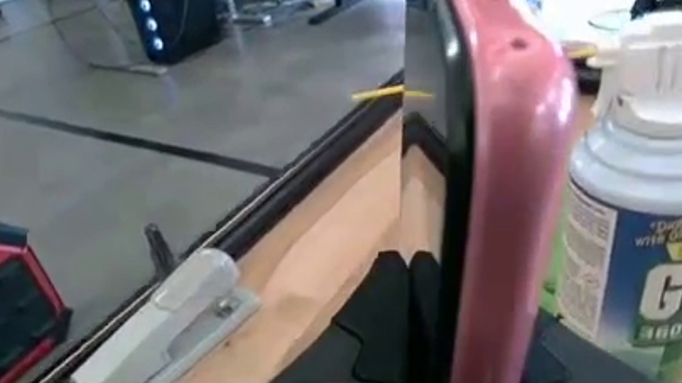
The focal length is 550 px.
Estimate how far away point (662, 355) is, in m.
0.244
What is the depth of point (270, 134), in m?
2.564
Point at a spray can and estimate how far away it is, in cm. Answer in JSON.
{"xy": [654, 161], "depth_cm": 20.4}
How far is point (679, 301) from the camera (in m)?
0.226
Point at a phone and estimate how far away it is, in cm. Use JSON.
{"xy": [488, 73], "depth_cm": 5.2}
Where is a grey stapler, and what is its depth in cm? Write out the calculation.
Location: (200, 304)
Endpoints: (139, 309), (194, 364)
Apparent size = sqrt((194 - 139)^2 + (364 - 309)^2) = 78 px
Actual size: about 5.1 cm
Distance = focal length * actual size / apparent size = 550 * 5.1 / 78 = 36.0 cm
